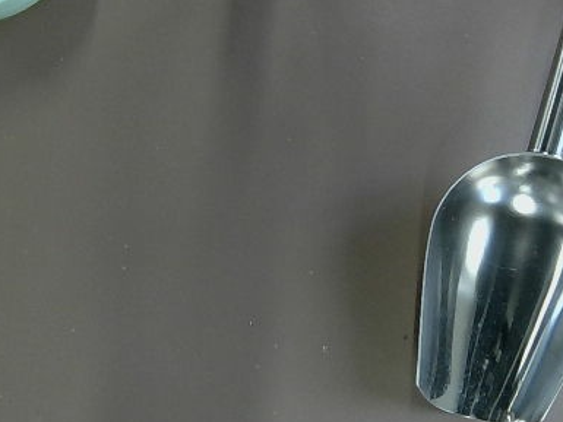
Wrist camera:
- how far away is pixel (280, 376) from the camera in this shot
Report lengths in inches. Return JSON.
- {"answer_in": 14.9}
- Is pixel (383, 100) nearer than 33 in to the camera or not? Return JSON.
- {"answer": true}
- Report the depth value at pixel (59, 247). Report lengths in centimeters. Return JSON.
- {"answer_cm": 39.3}
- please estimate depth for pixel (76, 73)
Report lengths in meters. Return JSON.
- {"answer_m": 0.402}
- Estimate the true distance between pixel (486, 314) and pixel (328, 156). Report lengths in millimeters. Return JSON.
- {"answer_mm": 124}
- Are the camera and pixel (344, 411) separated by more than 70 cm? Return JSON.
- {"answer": false}
